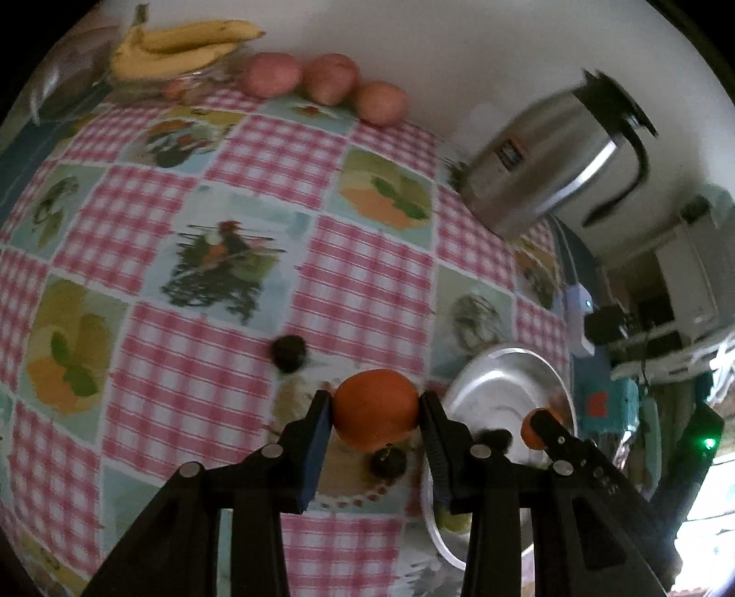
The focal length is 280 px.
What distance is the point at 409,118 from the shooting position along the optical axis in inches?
13.70

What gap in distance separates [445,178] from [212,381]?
355 millimetres

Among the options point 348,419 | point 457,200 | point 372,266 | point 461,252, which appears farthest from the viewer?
point 457,200

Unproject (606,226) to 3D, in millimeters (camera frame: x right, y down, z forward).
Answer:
(512, -213, 433)

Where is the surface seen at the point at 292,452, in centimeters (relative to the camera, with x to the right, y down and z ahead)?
(-2.4, 3.8, 7.5)

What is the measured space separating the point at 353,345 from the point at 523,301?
0.236 metres

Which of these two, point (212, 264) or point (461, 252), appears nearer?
point (212, 264)

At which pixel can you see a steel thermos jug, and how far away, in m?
(551, 155), 0.224 m

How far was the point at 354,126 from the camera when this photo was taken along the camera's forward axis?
0.977ft

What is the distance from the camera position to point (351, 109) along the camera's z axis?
1.022 ft

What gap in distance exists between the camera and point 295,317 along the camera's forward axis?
8.21 inches

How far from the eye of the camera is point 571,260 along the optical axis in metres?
0.411

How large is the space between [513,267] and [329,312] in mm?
255

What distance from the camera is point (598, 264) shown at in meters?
0.519

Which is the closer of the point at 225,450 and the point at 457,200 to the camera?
the point at 225,450

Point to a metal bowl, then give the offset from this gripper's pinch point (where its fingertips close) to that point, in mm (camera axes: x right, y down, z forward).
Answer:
(496, 381), offset (128, 25, 136)

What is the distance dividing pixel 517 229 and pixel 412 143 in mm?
186

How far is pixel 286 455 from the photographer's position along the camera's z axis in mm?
73

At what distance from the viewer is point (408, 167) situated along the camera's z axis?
30.9cm
